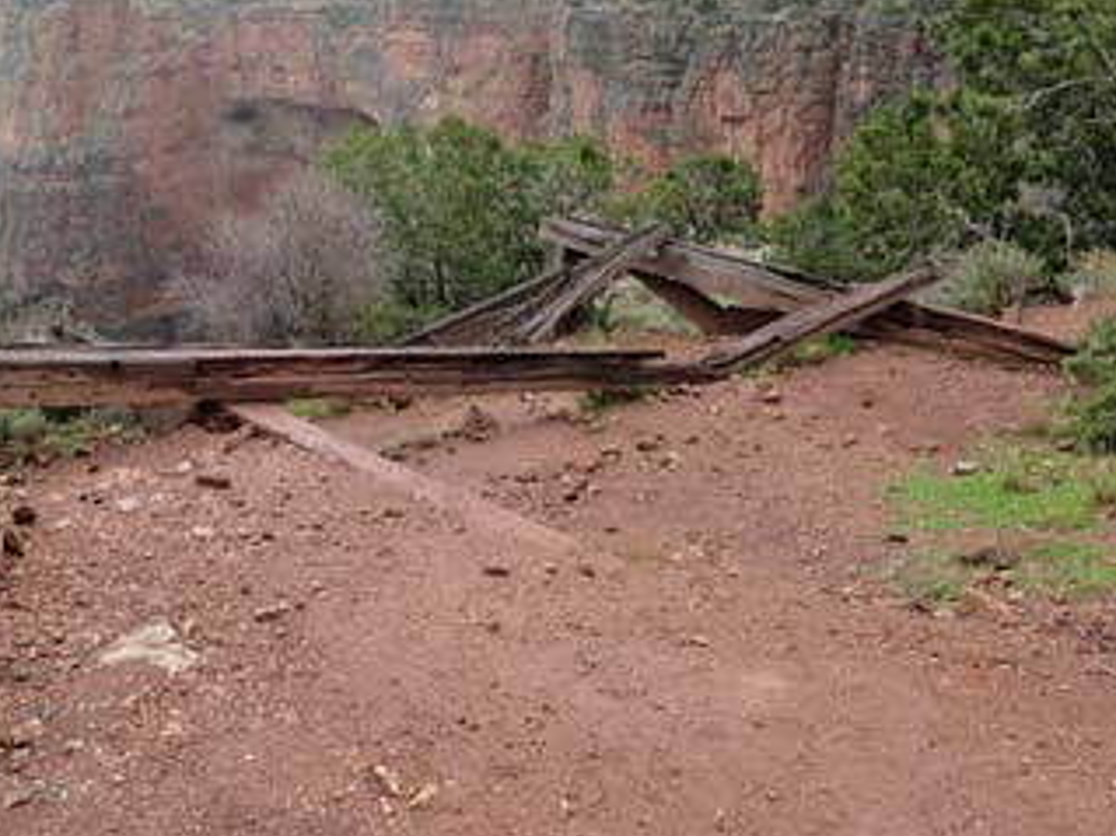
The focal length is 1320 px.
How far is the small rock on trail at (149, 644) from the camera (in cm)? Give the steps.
Opposite edges: (105, 647), (199, 659)
Actual size ≈ 25.0 cm
Size in pixels = √((199 − 105)² + (659 − 647)²) = 95 px
Distance = focal length × actual size ÷ size in pixels = 1320 × 25.0 ÷ 95 = 347.4 cm
